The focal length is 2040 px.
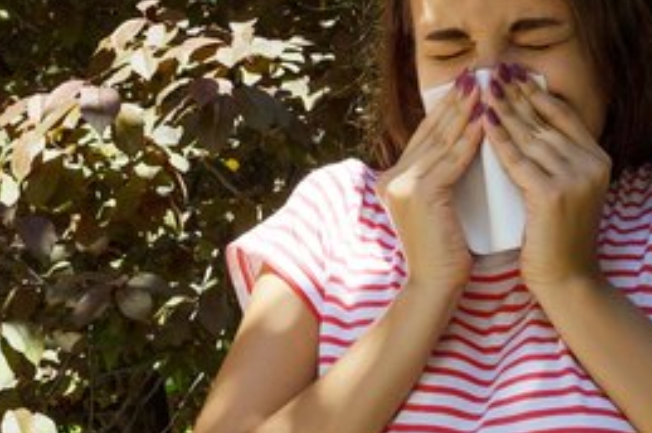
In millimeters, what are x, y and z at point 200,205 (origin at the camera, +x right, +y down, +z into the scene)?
(-212, -19, 3421)

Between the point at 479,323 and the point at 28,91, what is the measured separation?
2.73 meters

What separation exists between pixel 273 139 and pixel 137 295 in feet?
1.33

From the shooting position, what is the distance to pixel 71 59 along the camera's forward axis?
4.92 metres

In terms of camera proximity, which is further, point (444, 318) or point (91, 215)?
point (91, 215)

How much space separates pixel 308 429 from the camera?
4.94ft

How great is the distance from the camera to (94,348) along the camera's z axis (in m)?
3.52

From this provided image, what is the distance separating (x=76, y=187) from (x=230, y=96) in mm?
260

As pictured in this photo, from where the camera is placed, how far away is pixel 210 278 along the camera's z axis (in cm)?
339

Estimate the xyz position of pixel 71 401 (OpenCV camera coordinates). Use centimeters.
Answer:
(-52, 38, 418)

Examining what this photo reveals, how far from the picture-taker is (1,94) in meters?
3.89

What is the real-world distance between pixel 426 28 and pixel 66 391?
2.06m

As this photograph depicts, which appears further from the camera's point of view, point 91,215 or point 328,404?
point 91,215

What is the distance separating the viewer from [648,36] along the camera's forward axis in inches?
68.0

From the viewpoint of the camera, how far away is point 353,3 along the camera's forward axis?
381 cm

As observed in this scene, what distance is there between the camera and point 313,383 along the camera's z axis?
5.10 ft

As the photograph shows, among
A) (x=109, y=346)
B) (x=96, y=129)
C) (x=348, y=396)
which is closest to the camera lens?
(x=348, y=396)

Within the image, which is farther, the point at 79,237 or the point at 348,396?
the point at 79,237

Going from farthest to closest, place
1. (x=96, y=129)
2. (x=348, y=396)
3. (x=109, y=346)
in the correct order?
(x=109, y=346)
(x=96, y=129)
(x=348, y=396)

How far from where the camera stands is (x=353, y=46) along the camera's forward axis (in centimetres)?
349

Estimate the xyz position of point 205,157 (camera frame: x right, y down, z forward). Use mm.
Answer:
(-194, -95, 3267)

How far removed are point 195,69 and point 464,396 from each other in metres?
1.67

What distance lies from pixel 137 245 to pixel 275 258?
1.82 m
